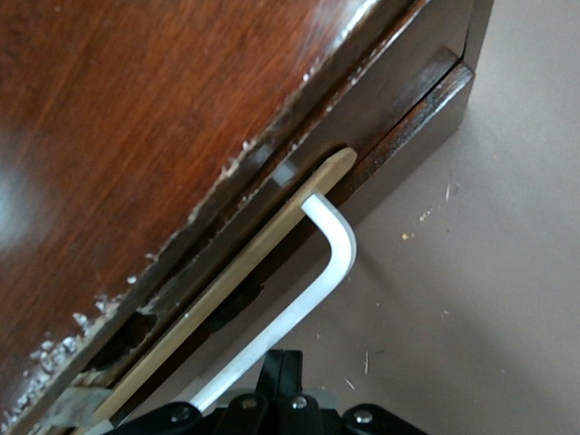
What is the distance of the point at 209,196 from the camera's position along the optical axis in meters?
0.096

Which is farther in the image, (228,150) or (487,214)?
(487,214)

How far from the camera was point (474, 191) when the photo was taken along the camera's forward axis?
0.875 feet

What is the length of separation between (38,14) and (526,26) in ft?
0.896

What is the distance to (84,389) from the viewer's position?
0.468 feet

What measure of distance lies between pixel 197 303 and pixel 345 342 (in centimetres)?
18.2

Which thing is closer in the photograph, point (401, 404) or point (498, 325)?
point (498, 325)

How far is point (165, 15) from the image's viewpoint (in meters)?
0.098

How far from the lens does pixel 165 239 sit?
100mm

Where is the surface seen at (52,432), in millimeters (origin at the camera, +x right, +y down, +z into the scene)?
(-93, 84, 153)

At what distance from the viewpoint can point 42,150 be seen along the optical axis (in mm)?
114

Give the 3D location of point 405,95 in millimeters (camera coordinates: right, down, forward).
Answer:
(42, -44, 141)

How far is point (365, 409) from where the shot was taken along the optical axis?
10.7cm

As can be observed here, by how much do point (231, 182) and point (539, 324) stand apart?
0.255 m

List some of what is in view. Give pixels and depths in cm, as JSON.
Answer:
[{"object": "drawer", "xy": [404, 131], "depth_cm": 17.5}]

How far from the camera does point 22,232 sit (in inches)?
4.67

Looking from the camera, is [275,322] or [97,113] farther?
[275,322]

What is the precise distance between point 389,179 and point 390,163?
41 mm
